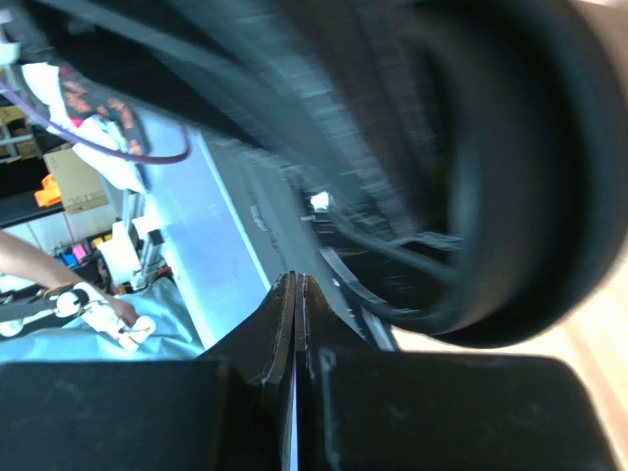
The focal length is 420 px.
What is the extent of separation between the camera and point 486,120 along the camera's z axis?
6.9 centimetres

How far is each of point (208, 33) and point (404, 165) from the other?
3.7cm

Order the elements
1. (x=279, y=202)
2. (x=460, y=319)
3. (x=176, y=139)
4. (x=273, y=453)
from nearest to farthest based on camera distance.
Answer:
(x=273, y=453)
(x=460, y=319)
(x=279, y=202)
(x=176, y=139)

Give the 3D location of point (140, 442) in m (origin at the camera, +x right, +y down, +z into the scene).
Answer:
(-0.012, 0.015, 0.030)

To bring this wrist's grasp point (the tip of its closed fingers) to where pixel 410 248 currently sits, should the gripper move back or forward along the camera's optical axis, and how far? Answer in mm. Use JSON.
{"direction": "back", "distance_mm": 59}

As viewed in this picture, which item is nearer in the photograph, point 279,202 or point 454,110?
point 454,110

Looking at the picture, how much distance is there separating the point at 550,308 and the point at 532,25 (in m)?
0.051

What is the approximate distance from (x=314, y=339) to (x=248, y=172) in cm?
32.1

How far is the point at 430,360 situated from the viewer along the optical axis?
34mm

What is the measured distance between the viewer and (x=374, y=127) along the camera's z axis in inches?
2.45

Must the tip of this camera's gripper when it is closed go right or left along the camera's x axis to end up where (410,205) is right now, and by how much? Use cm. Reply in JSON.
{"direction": "right", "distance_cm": 2.4}

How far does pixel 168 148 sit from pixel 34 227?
392.1cm

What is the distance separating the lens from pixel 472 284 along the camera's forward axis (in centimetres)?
7.6

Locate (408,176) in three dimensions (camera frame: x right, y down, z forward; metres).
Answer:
(0.015, -0.010, 0.070)

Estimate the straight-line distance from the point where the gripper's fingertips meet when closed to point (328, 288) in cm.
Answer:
20.0

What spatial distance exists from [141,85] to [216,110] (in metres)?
0.016

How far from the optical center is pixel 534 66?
0.074m

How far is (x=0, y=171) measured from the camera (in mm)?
3985

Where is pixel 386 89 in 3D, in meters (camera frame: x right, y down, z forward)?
(0.010, -0.021, 0.061)

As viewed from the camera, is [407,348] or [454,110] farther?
[407,348]

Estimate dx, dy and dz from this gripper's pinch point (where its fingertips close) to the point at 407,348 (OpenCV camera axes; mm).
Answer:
(71, 60, 139)

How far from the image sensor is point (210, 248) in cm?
56.9

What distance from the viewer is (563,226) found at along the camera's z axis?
76 mm

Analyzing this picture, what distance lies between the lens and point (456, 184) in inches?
2.85

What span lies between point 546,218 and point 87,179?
4.126m

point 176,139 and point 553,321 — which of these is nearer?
point 553,321

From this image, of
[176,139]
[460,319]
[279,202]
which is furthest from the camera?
[176,139]
